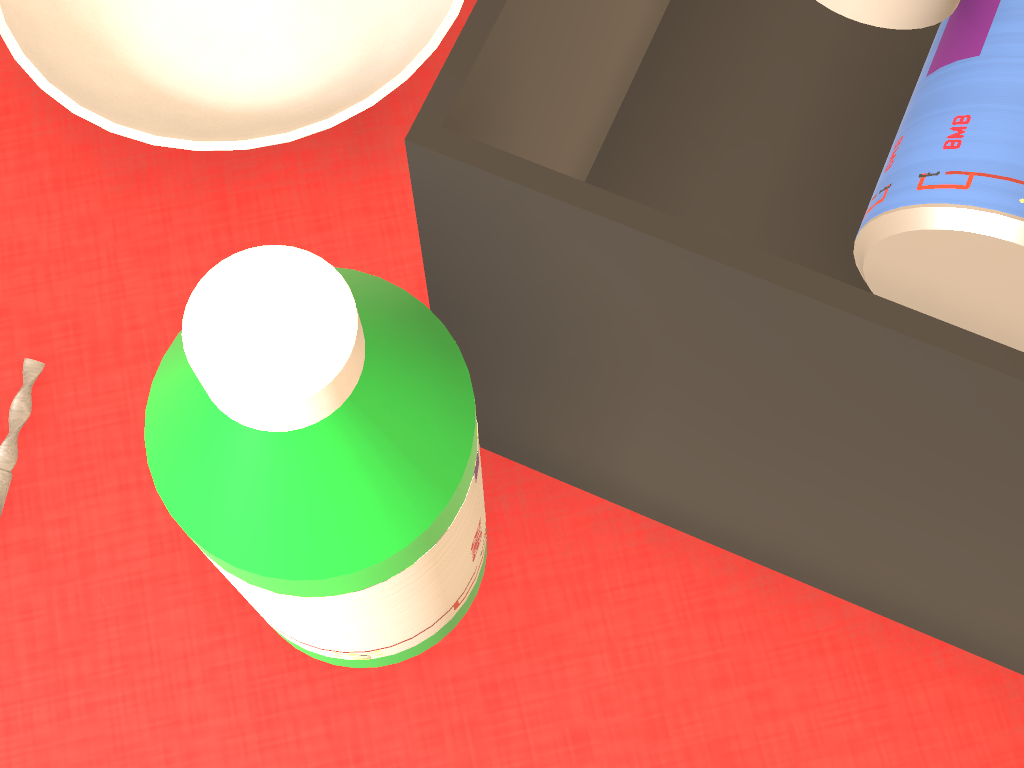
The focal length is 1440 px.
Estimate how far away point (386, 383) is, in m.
0.268
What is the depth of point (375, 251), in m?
0.430
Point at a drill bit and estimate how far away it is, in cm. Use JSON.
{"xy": [16, 424], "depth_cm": 40.7}
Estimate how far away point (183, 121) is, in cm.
43.0
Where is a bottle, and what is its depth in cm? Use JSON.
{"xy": [323, 454], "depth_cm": 26.2}
